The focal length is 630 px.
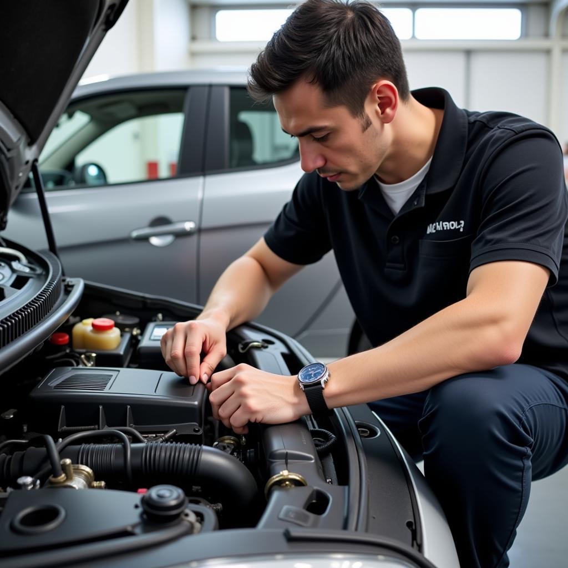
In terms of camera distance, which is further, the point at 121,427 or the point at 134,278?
the point at 134,278

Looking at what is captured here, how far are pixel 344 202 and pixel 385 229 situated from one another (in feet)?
0.48

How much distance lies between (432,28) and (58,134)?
527 cm

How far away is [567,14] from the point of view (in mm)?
8484

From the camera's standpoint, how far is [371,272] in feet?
4.79

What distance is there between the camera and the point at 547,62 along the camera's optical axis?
28.5 feet

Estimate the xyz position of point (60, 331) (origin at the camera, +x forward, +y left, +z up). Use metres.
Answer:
(1.43, 0.51, -0.11)

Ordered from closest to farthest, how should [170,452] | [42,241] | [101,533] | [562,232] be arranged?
[101,533] < [170,452] < [562,232] < [42,241]

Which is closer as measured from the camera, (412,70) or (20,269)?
(20,269)

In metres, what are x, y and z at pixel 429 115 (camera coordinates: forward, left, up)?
(1.40, -0.32, 0.37)

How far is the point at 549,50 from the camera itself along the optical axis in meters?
8.64

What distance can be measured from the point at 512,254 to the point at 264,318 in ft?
4.78

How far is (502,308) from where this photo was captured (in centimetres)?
102

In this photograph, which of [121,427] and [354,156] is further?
[354,156]

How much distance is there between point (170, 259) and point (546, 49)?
808cm

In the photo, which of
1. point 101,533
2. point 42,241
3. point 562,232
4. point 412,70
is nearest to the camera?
point 101,533

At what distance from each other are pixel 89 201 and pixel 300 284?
2.82 ft

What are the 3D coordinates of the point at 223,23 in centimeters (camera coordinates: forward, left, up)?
(866, 83, 357)

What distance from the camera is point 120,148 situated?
6.41 m

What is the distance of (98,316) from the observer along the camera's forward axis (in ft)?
5.16

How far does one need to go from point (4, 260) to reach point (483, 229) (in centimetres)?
101

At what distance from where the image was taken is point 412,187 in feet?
4.48

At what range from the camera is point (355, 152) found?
4.14 ft
